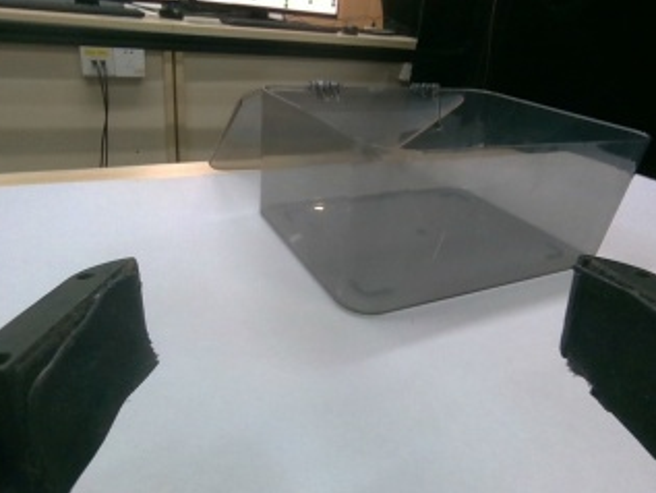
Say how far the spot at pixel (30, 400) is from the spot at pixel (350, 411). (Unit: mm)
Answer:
Just about 154 millimetres.
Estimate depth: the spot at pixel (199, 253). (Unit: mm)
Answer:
Maybe 292 millimetres.
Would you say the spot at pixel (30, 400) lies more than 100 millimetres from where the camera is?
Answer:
no
